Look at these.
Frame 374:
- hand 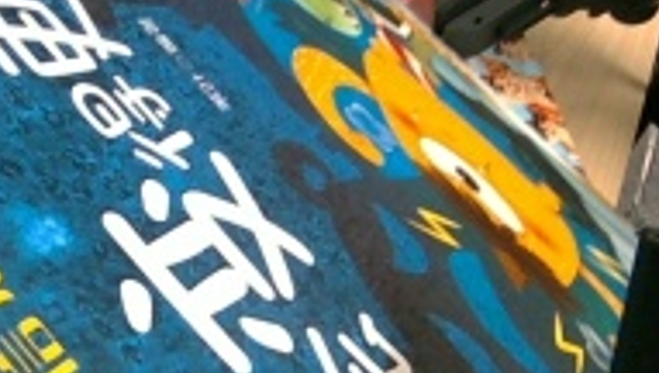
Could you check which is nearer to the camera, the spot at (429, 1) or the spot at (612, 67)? spot at (429, 1)
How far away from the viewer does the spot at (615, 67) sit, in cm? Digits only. 48.3
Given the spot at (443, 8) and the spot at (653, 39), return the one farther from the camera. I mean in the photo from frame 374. spot at (653, 39)
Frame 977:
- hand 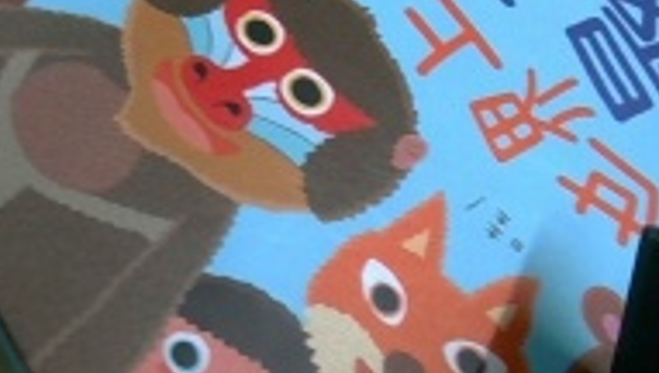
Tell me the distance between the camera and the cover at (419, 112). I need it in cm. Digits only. 10.0
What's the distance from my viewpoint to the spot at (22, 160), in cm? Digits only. 7.6
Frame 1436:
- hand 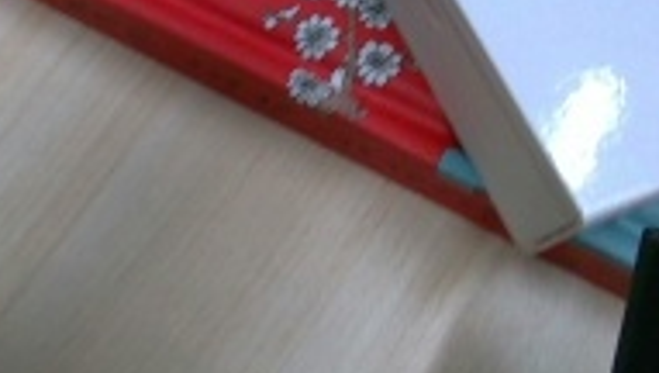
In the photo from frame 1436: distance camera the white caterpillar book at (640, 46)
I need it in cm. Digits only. 11.3
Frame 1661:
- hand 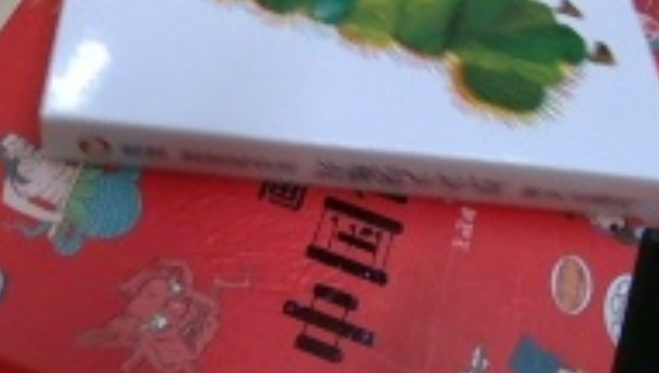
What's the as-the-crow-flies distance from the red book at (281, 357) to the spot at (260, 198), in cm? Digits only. 3.4
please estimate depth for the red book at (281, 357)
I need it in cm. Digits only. 13.8
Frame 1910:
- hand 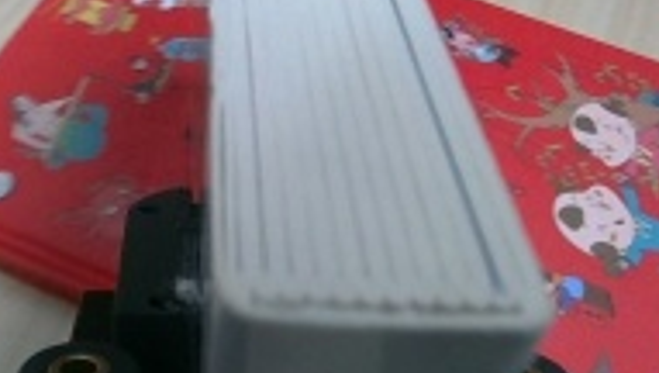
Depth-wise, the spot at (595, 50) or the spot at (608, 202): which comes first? spot at (608, 202)
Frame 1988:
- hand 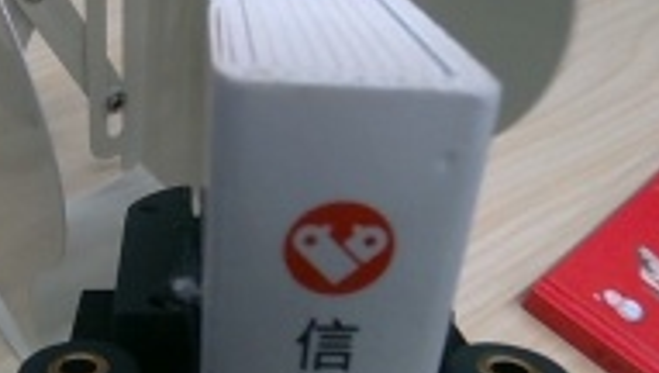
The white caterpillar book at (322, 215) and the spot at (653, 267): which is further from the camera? spot at (653, 267)
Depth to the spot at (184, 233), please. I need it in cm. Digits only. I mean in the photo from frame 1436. 11.3
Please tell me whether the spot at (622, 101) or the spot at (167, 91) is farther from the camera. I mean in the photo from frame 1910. spot at (622, 101)
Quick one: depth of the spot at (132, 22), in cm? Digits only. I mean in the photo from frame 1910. 25.2
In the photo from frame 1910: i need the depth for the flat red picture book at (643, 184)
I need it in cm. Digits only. 26.6
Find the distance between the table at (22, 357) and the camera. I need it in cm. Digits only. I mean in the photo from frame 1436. 10.1
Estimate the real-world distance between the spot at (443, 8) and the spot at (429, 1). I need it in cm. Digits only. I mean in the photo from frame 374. 3.4
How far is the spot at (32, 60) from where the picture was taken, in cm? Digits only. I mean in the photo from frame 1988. 34.1
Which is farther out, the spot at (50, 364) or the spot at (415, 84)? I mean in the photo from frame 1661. spot at (415, 84)
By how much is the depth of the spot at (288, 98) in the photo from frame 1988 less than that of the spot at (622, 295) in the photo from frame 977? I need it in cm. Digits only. 5.2
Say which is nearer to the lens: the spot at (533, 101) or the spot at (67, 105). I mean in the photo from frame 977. spot at (67, 105)
